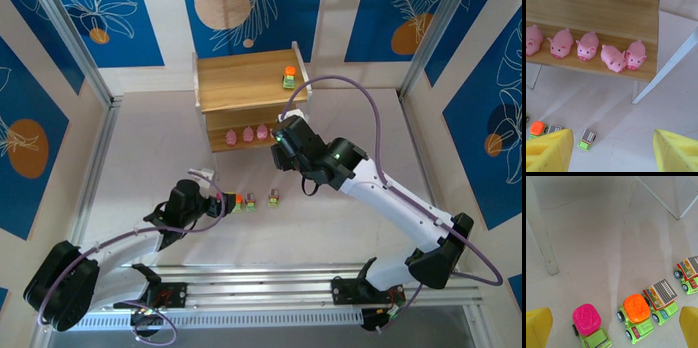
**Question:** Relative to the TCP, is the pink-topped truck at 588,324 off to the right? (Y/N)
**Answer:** N

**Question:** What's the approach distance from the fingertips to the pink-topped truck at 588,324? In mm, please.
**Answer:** Approx. 28 millimetres

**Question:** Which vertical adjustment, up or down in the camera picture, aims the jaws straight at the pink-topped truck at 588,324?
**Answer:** Down

